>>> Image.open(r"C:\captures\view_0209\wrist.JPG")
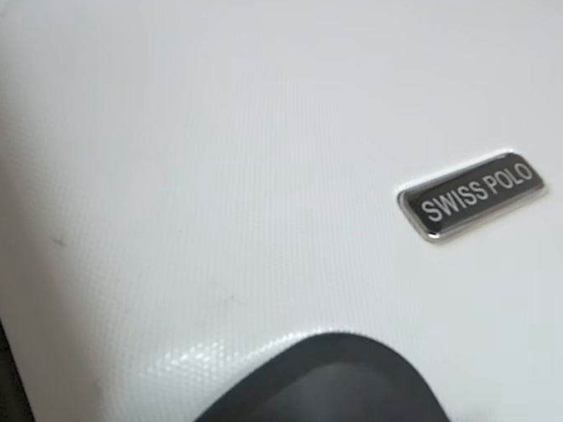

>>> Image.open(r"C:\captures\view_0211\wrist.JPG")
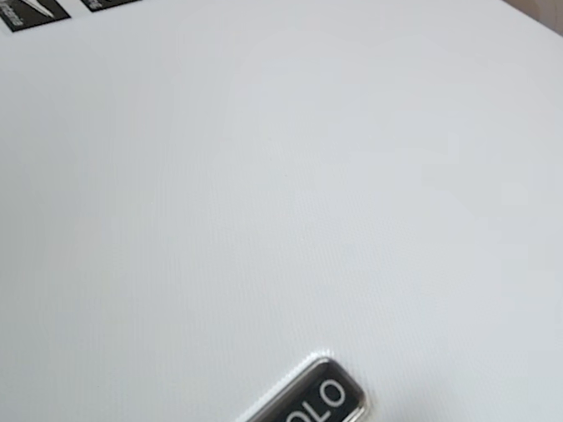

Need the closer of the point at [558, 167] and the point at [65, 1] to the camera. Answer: point at [558, 167]
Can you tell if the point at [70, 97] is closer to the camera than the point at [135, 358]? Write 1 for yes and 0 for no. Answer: 0
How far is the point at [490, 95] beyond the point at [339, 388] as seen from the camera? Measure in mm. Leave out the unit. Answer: 73
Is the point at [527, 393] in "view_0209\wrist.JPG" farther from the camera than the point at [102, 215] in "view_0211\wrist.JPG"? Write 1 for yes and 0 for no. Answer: 0
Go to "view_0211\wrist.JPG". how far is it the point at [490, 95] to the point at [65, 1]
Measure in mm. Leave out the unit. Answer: 163
